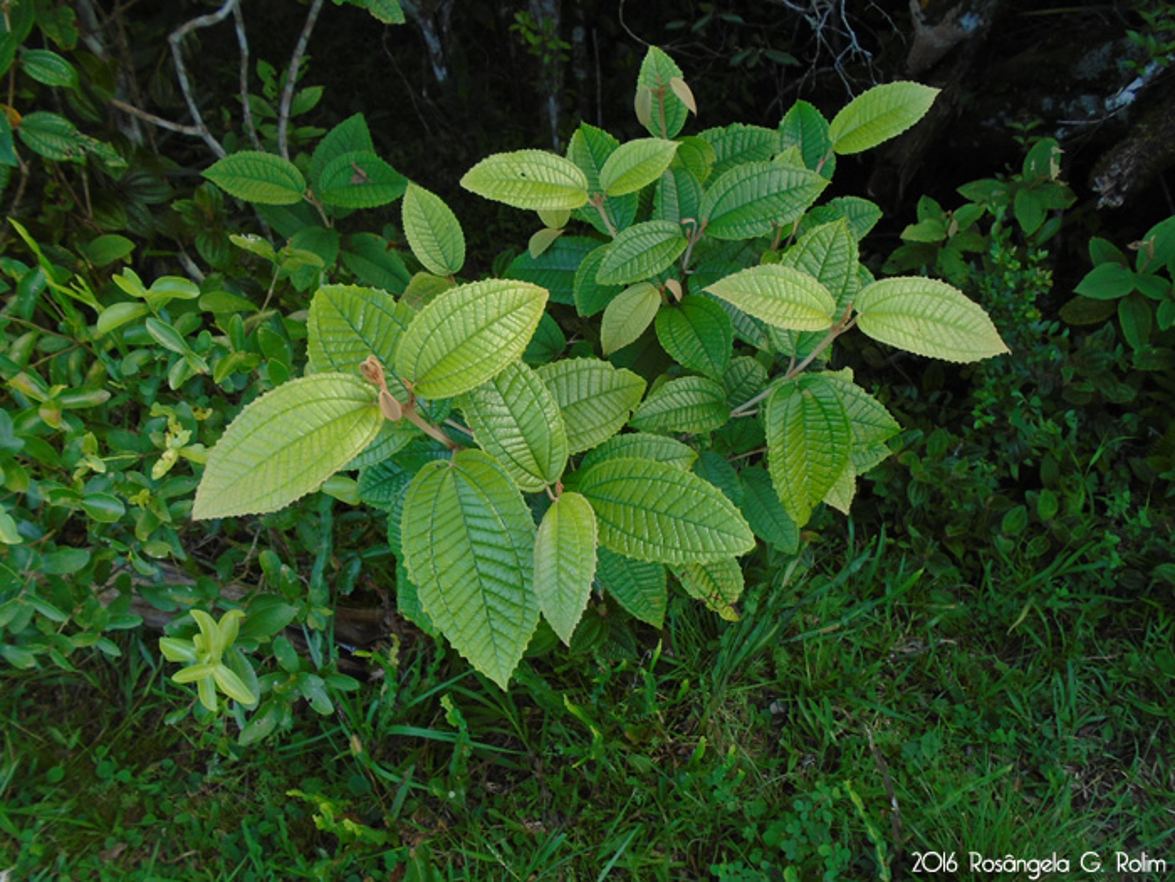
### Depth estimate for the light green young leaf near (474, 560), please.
Roughly 21.3 in from the viewpoint.

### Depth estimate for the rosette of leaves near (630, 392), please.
Roughly 25.7 in from the viewpoint.

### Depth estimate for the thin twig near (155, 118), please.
Roughly 36.2 in from the viewpoint.

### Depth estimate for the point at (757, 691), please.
Roughly 37.6 in from the viewpoint.

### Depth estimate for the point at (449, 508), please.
Roughly 21.5 in from the viewpoint.

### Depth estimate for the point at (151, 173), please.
Roughly 38.1 in from the viewpoint.

